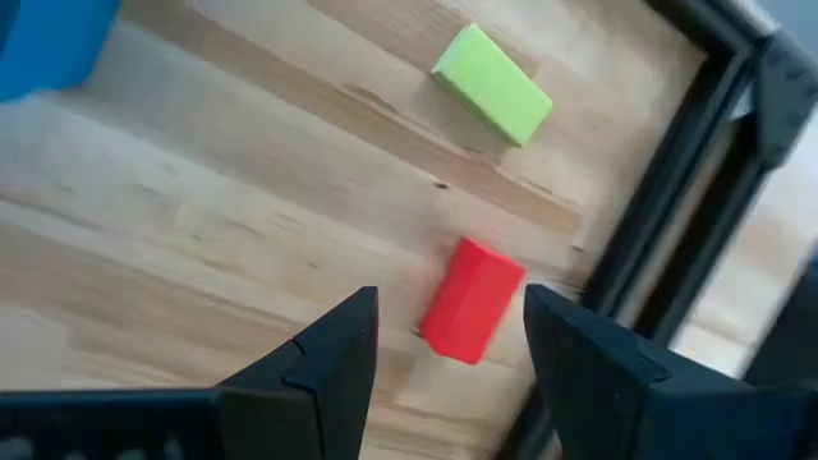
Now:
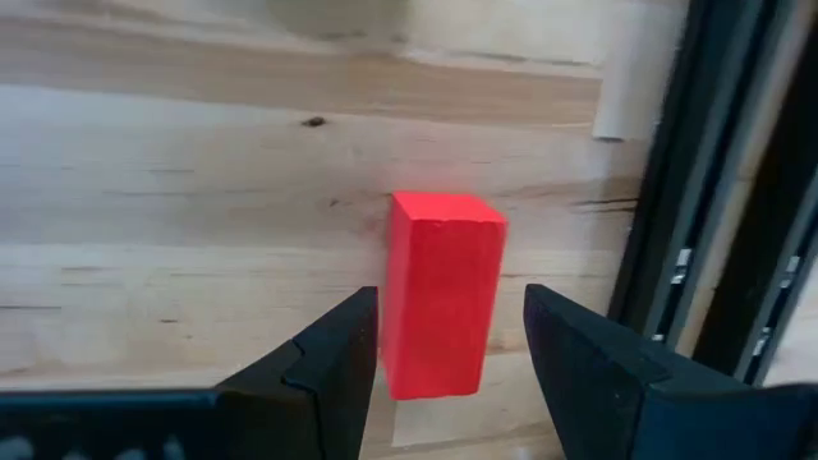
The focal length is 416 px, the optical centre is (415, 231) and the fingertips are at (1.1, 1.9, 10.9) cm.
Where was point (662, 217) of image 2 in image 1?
[597, 299]
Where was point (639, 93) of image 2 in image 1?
[598, 231]
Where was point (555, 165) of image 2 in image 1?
[547, 253]
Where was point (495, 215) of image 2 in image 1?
[517, 264]
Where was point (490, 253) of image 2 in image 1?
[511, 283]
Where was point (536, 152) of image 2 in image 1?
[541, 242]
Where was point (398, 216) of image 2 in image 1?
[463, 249]
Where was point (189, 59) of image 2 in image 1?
[401, 135]
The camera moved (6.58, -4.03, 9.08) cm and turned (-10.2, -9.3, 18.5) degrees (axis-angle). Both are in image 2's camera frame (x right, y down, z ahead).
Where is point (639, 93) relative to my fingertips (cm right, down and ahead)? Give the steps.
In image 1: (598, 231)
Lens distortion: small
Without the rotation = (598, 231) rotated by (10.2, 9.3, -18.5) degrees = (668, 76)
Parallax in x = 668 - 639 = 29 px
Pixels from centre = 668 - 415 = 253 px
Depth = (focal length · move right - pixels from centre · move ahead) / parallax = (416 · 6.58 - 253 · 9.08) / 29 = (2737.28 - 2297.24) / 29 = 440.04 / 29 = 15.2 cm
Right of the camera = (x - centre x) · depth / focal length = (639 - 415) · 15.2 / 416 = 8.2 cm
Down from the camera = (y - centre y) · depth / focal length = (93 - 231) · 15.2 / 416 = -5.0 cm
Offset = (right, down, depth) - fingertips = (8.2, -5.0, 15.2) - (1.1, 1.9, 10.9) = (7.1, -6.9, 4.3) cm
Between the fingers? no
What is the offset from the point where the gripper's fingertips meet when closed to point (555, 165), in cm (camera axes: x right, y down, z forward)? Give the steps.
In image 1: (547, 253)
Lens distortion: small
Without the rotation = (547, 253) rotated by (10.2, 9.3, -18.5) degrees = (616, 120)
Parallax in x = 616 - 555 = 61 px
Pixels from centre = 616 - 415 = 201 px
Depth = (focal length · move right - pixels from centre · move ahead) / parallax = (416 · 6.58 - 201 · 9.08) / 61 = (2737.28 - 1825.08) / 61 = 912.2 / 61 = 15.0 cm
Right of the camera = (x - centre x) · depth / focal length = (555 - 415) · 15.0 / 416 = 5.0 cm
Down from the camera = (y - centre y) · depth / focal length = (165 - 231) · 15.0 / 416 = -2.4 cm
Offset = (right, down, depth) - fingertips = (5.0, -2.4, 15.0) - (1.1, 1.9, 10.9) = (3.9, -4.3, 4.1) cm
Between the fingers? no
